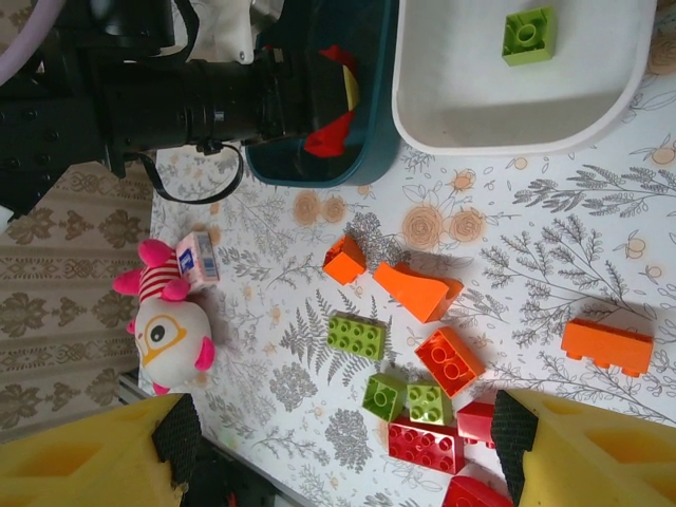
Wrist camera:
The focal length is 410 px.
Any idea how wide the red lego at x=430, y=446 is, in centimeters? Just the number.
3.4
